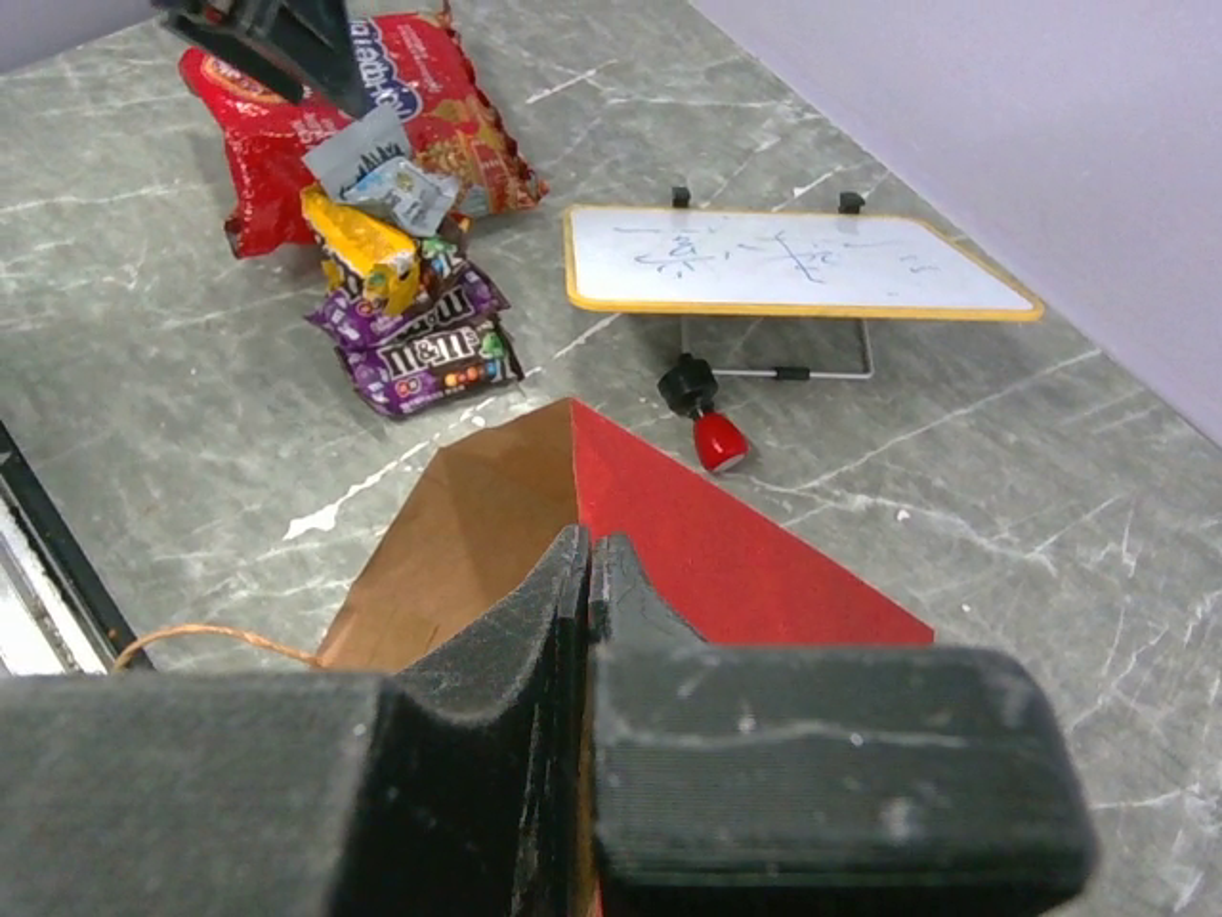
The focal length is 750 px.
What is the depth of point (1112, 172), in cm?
55.4
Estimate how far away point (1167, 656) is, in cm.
52.5
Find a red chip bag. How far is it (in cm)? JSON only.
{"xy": [413, 62], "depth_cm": 59.3}
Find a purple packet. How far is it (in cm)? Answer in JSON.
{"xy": [405, 373], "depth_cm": 53.1}
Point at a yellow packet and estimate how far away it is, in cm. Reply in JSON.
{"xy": [371, 262], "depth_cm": 49.7}
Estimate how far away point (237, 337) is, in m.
0.551
